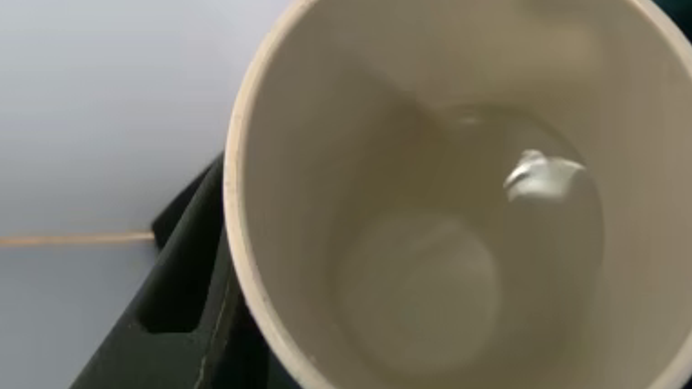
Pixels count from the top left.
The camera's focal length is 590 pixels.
I'd like the distance from the camera to point (4, 106). Report lengths in m. A rough figure will do.
Answer:
0.28 m
How far back from the lens is point (135, 62) in m? A rough figure will do.
Answer:
0.30 m
whats closer to the camera point (171, 106) or point (169, 26)
Answer:
point (169, 26)
closest to cam between point (198, 139) and point (207, 53)?
Answer:
point (207, 53)
In three-dimensional space, how far apart are point (135, 62) and point (169, 26) in m? A rough figure will do.
Answer:
0.03 m
depth from camera for point (104, 102)
Report lengths in m. A rough figure will do.
Answer:
0.31 m
What's the 3D distance point (198, 139) to point (104, 102) in m? A rough figure will do.
Answer:
0.07 m
